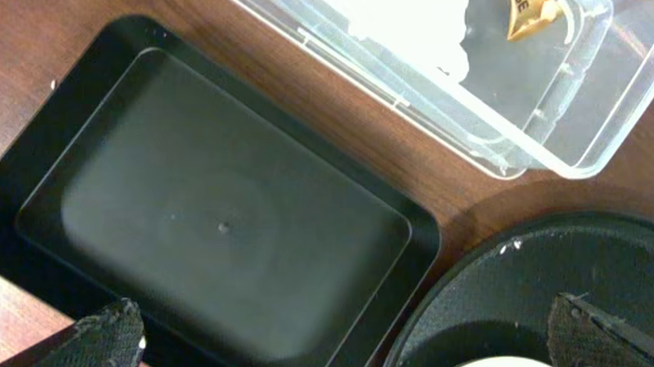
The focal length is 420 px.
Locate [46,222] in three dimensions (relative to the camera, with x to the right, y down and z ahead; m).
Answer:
(-0.198, 0.028, 0.305)

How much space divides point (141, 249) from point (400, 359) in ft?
0.694

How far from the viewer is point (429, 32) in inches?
12.20

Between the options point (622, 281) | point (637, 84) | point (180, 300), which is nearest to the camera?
point (637, 84)

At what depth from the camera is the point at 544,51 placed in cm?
33.9

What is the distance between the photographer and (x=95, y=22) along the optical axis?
1.010ft

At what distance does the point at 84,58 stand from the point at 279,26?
0.442 ft

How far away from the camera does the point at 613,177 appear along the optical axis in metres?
0.350

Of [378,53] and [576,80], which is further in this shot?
[576,80]

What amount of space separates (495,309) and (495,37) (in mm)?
225

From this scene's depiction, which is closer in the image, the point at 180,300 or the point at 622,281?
the point at 180,300

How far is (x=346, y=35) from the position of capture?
269 millimetres

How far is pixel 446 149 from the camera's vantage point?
33.5 centimetres

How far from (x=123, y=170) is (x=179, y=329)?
12.3cm

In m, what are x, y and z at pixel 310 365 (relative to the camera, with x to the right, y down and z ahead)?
(-0.012, 0.139, 0.323)

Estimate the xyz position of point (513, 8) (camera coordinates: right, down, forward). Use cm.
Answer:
(14.5, -13.6, 31.1)

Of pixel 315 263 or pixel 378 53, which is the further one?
pixel 315 263

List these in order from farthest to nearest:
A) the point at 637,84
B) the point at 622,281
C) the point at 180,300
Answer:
the point at 622,281 > the point at 180,300 > the point at 637,84

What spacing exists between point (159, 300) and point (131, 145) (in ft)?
0.378

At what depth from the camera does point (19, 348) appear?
11.96 inches

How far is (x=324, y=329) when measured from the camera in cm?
32.4

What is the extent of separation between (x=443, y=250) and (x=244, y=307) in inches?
6.35

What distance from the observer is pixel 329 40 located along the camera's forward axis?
305mm
